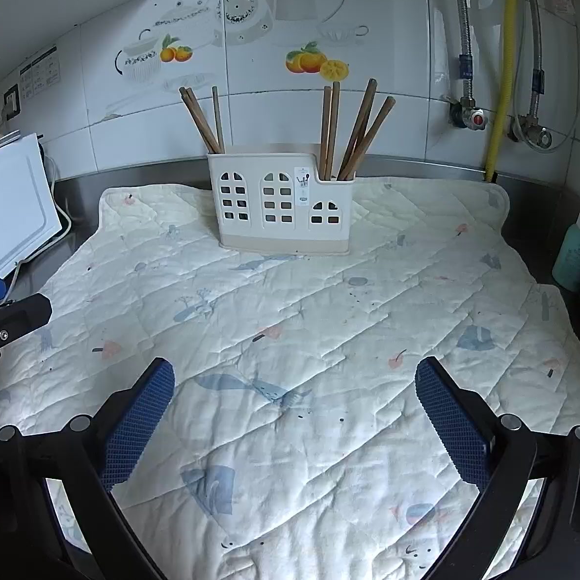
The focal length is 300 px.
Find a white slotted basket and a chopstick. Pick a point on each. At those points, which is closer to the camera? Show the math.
White slotted basket: pixel (273, 204), depth: about 38.9 cm
Chopstick: pixel (387, 107), depth: about 26.1 cm
Compare the depths: 26.1 < 38.9
Closer: chopstick
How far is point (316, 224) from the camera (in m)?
0.398
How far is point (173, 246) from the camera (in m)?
0.455
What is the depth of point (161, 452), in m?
0.189
